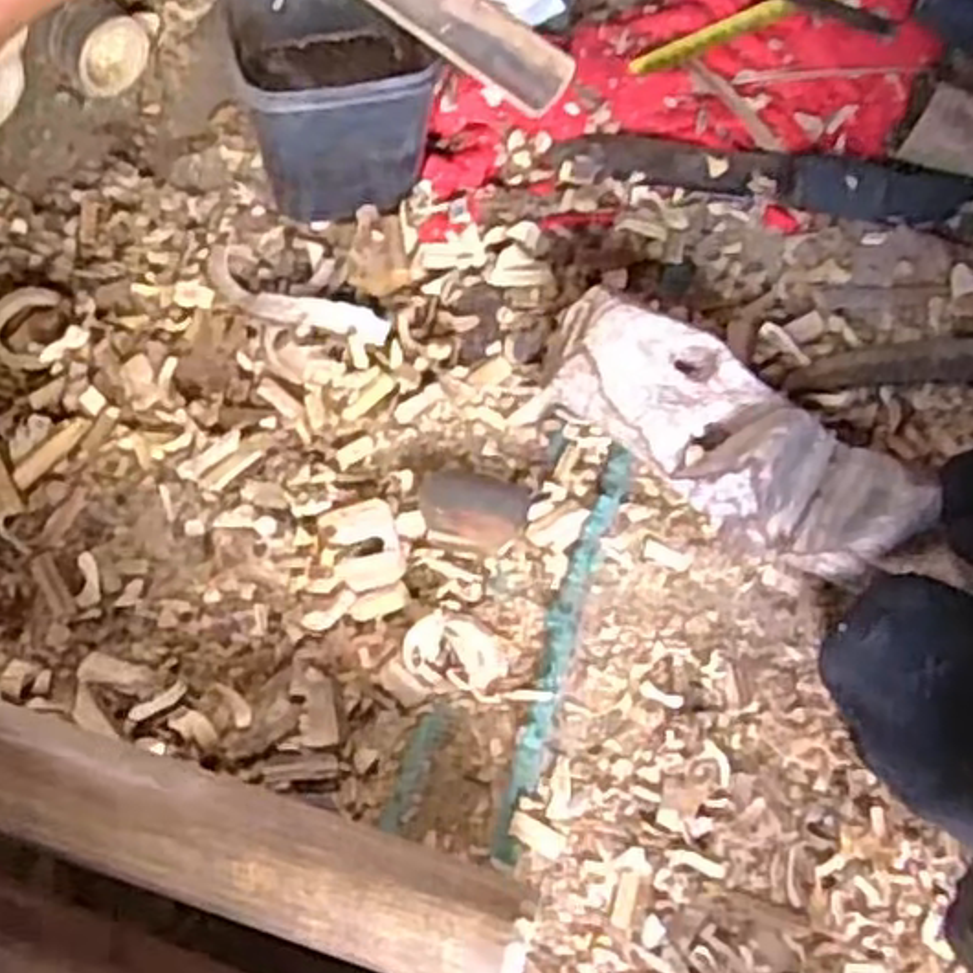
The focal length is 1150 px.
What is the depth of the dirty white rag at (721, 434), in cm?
63.4
